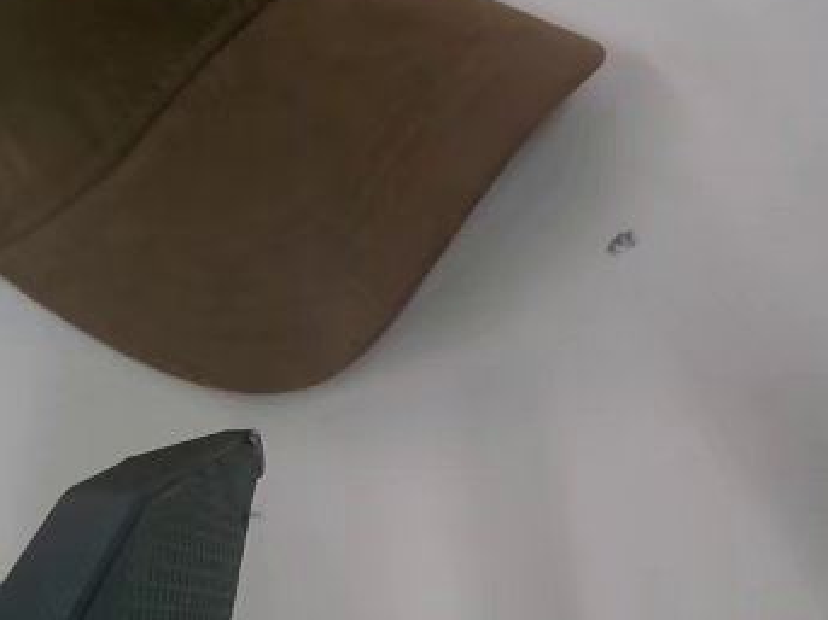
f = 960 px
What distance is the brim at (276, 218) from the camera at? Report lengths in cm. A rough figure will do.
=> 22 cm
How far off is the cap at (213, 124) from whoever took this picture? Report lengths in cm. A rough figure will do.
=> 23 cm
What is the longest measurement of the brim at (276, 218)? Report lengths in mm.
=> 128 mm
